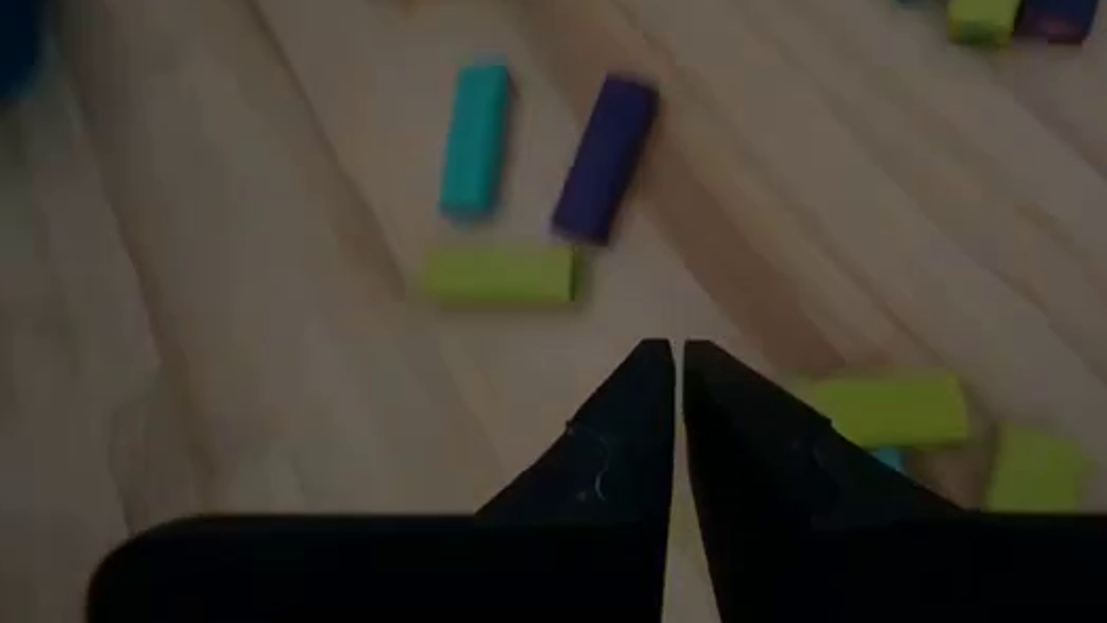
What is the direct line distance between the yellow-green block at 1042,465 and the purple block at 630,98? (Unit: millimetres) No need to be exact. Number only.
Answer:
203
How long is the purple block at 630,98, as best you can tell? (Unit: millimetres) No need to be exact. Number only.
Answer:
75
How far is the purple block at 630,98 from where the picture was taken? (Unit: millimetres) No need to be exact. Number only.
Answer:
296
